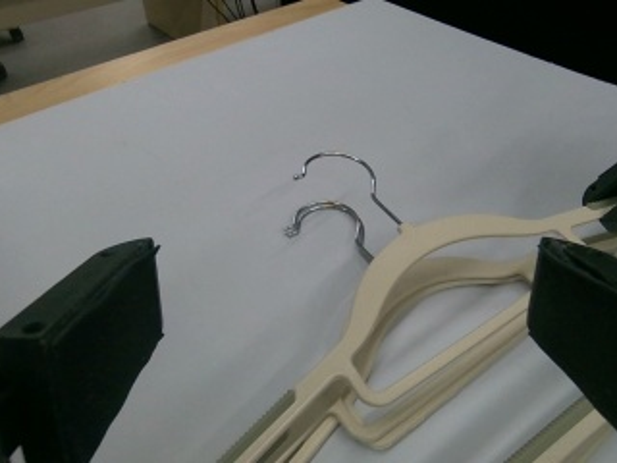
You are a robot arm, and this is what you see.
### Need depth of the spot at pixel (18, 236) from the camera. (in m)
0.278 m.

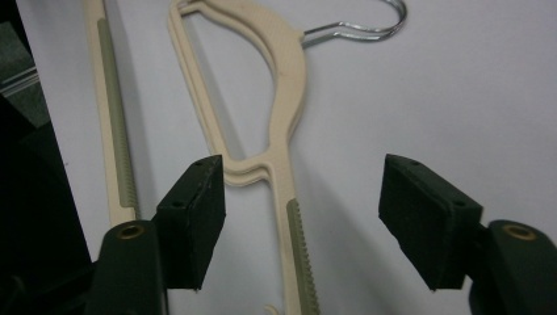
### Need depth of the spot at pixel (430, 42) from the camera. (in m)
0.182 m.

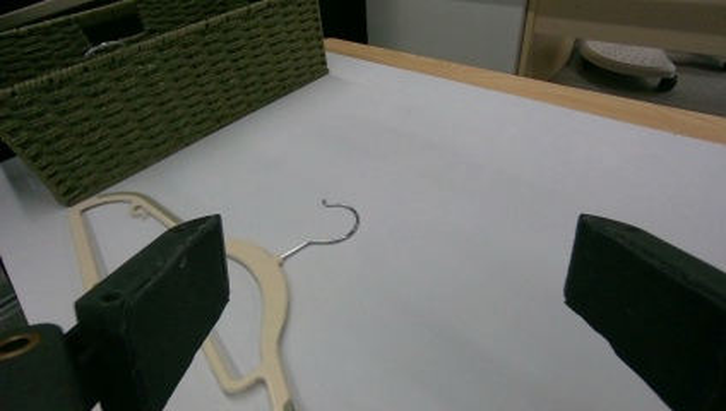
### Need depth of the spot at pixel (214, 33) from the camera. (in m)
0.414 m.

